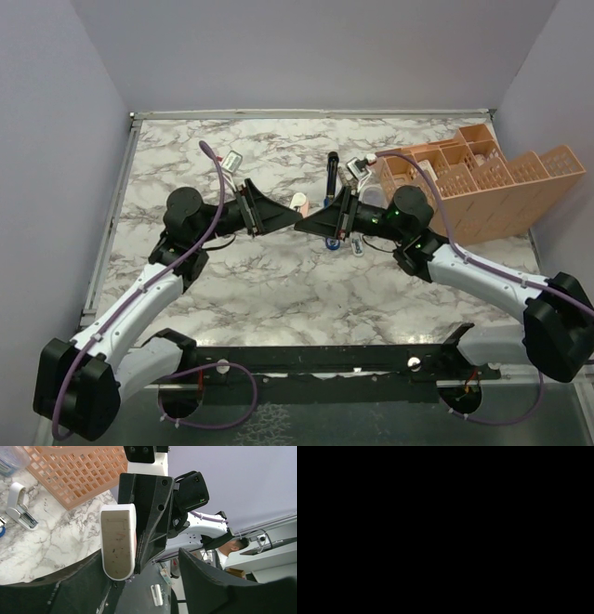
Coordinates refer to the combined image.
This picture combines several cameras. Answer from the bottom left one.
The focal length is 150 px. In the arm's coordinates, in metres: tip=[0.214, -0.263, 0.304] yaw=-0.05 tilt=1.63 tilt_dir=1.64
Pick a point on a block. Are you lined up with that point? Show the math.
Block: at (117, 541)
Going straight down, the gripper lands at: (136, 553)
Offset right in the image ≈ -0.031 m
Offset up in the image ≈ -0.010 m (measured in the arm's xy plane; from this camera angle, the point appears above the landing spot)
Image right, in the arm's axes = (cos(yaw), sin(yaw)) = (cos(-0.05), sin(-0.05)) = (0.999, -0.050)
Image up, in the arm's axes = (-sin(yaw), cos(yaw)) = (0.050, 0.999)
Move = offset right × image right + offset up × image up = -0.031 × (0.999, -0.050) + (-0.010) × (0.050, 0.999) = (-0.031, -0.008) m
Goal = tip + move = (0.214, -0.263) + (-0.031, -0.008) = (0.183, -0.271) m
Distance to move = √((-0.031)² + (-0.008)²) = 0.032 m
Lined up (within 0.02 m)? 0.032 ≥ 0.02, so no
